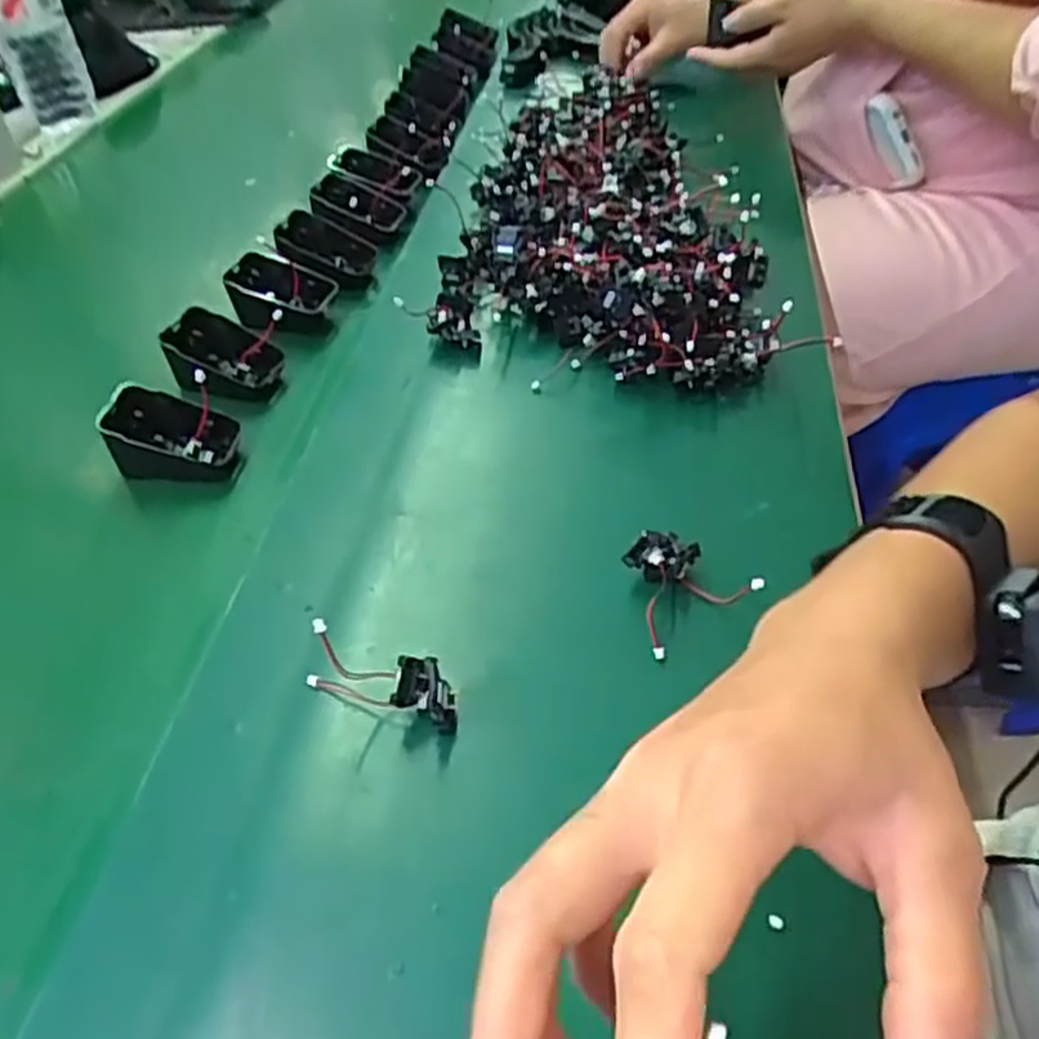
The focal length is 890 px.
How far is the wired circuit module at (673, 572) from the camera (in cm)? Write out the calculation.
Edges: (653, 658), (763, 577)
Real span ≈ 6.2 cm
Span in the image = √((763 − 653)² + (658 − 577)²) = 137 px
Depth = focal length × real span ÷ span in the image = 890 × 6.2 ÷ 137 = 40.3 cm
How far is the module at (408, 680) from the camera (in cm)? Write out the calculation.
Edges: (307, 675), (456, 728)
Real span ≈ 6.7 cm
Span in the image = √((456 − 307)² + (728 − 675)²) = 158 px
Depth = focal length × real span ÷ span in the image = 890 × 6.7 ÷ 158 = 37.7 cm
